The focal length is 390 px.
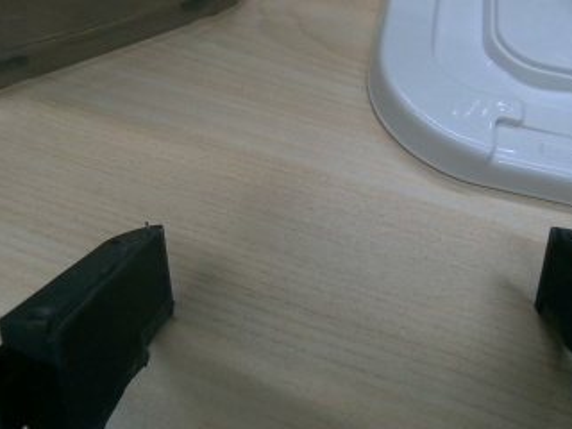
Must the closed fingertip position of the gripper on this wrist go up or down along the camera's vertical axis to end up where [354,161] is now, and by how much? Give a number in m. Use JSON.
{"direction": "up", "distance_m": 0.022}

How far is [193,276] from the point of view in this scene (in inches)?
4.06

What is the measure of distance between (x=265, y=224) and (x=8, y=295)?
0.068 metres

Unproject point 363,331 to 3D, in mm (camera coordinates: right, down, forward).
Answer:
(19, 28, 93)

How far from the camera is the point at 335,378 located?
3.49 inches

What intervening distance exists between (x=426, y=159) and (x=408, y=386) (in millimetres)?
62

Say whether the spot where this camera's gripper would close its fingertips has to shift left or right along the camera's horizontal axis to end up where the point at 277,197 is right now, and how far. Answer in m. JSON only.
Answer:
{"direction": "left", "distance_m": 0.021}

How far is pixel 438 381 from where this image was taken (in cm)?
8.6

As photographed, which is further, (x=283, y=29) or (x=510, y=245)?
(x=283, y=29)

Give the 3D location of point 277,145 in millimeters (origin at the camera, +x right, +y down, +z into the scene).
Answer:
(-2, -21, 120)

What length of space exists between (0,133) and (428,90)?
133 mm

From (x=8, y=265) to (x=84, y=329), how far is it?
0.065 metres

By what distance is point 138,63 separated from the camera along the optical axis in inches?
5.57

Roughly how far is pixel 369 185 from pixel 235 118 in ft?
0.159

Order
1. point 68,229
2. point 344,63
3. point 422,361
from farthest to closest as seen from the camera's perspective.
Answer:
point 344,63
point 68,229
point 422,361

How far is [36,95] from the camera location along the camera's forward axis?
0.137 meters

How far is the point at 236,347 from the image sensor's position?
0.307 feet

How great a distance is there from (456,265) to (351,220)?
0.099ft

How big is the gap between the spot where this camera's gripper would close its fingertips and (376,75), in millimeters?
52

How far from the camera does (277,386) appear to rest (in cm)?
8.9

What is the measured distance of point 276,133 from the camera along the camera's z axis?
123 millimetres

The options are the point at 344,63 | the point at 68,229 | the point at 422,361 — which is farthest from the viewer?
the point at 344,63

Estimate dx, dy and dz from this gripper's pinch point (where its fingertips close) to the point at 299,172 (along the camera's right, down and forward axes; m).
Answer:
(-0.014, -0.019, 0.004)

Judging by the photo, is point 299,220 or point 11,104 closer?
point 299,220

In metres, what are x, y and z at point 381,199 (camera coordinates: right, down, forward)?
(0.027, -0.004, 0.109)

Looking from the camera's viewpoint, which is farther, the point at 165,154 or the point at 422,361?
the point at 165,154

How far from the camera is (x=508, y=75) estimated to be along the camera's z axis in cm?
11.8
